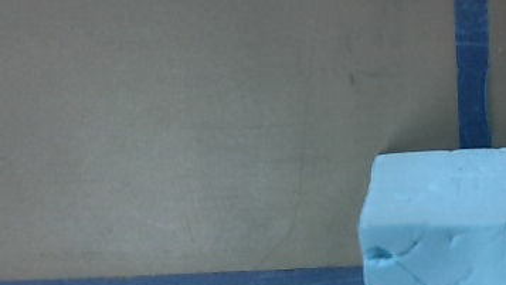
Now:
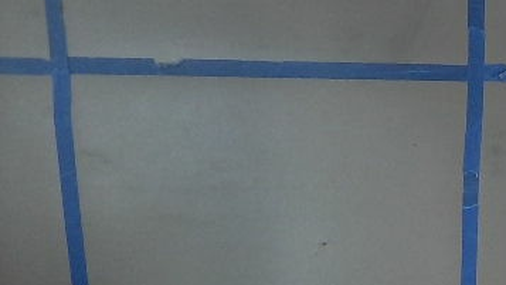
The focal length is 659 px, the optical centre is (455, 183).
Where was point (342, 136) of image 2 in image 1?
out of view
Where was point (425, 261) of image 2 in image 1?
out of view
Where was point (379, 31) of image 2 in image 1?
[298, 218]
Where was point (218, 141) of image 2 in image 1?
out of view
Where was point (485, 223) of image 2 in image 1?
out of view
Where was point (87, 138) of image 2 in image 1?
out of view
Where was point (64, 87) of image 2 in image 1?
out of view
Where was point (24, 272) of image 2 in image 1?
out of view
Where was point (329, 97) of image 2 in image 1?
out of view
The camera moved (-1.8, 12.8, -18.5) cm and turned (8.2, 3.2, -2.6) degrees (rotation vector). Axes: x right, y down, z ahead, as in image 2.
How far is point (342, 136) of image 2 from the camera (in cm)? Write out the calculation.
Match in image 1: out of view, so can't triangulate
Estimated depth ≈ 40.1 cm
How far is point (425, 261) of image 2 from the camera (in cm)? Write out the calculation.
Match in image 1: out of view, so can't triangulate
Estimated depth ≈ 42.2 cm
